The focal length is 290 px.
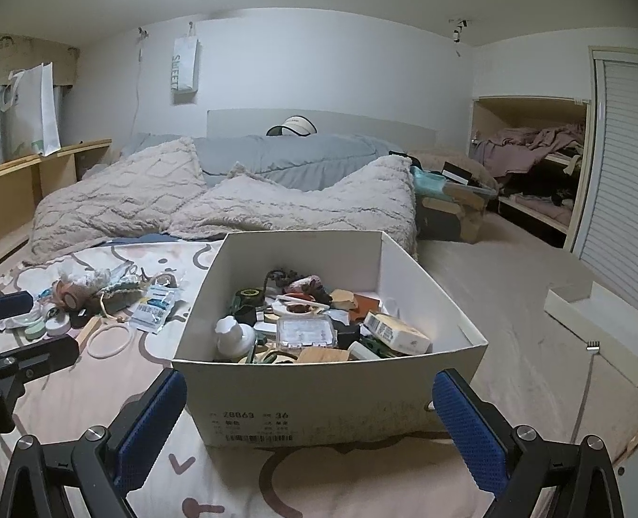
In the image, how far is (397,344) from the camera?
0.970 ft

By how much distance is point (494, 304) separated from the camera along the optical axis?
0.529 meters

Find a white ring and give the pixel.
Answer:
[106, 341]

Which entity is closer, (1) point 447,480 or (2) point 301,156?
(1) point 447,480

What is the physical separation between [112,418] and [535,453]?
361 mm

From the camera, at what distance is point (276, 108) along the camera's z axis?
49.25 inches

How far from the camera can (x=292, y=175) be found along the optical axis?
3.384ft

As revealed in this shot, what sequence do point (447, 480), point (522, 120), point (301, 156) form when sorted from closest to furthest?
point (447, 480) → point (301, 156) → point (522, 120)

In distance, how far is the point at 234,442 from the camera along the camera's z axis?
22.4 centimetres

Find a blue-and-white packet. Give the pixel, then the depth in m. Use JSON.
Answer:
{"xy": [156, 309], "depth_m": 0.406}

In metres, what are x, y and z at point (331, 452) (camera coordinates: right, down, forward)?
(0.013, 0.180, 0.231)

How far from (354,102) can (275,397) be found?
4.611 feet

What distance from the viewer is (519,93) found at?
94.1cm

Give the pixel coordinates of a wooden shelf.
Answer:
(1, 198)

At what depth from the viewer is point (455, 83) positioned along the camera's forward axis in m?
1.262

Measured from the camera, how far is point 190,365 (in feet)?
0.596

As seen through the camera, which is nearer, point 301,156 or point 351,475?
point 351,475

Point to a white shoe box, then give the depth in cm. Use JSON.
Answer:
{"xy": [332, 401], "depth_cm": 21.0}

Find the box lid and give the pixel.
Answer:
(602, 331)

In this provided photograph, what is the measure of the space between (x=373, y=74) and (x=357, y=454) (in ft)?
4.942

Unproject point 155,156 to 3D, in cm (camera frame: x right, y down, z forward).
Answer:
(-56.4, -37.5, 86.8)

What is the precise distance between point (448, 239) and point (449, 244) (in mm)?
41
